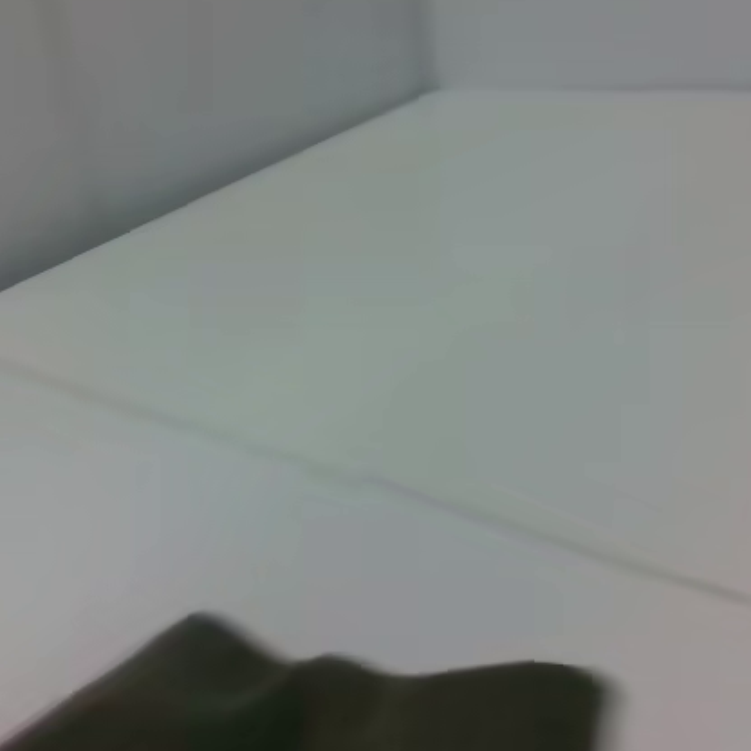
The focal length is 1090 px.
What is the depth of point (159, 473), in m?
0.520
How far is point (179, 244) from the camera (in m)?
0.835
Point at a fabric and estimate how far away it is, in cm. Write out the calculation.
Position in the image: (201, 688)
Edges: (96, 683), (600, 683)
Size in the image = 600 - 96 = 504 px
Physical size ~ 16.7 cm
Distance from the camera = focal length * physical size / size in the image = 1090 * 16.7 / 504 = 36.1 cm
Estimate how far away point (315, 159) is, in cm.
99.5
